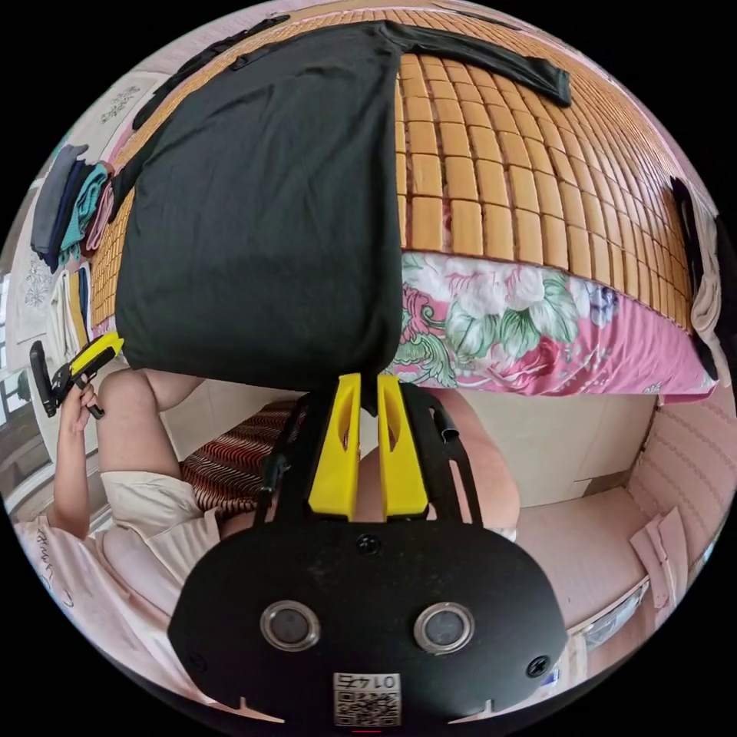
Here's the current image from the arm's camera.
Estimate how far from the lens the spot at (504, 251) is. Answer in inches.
4.9 in
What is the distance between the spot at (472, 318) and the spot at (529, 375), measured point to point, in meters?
0.082 m
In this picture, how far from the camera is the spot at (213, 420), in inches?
40.1 in
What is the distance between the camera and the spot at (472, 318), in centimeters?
14.9 cm
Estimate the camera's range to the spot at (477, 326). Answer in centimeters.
15.0 cm
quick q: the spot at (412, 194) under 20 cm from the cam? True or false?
true
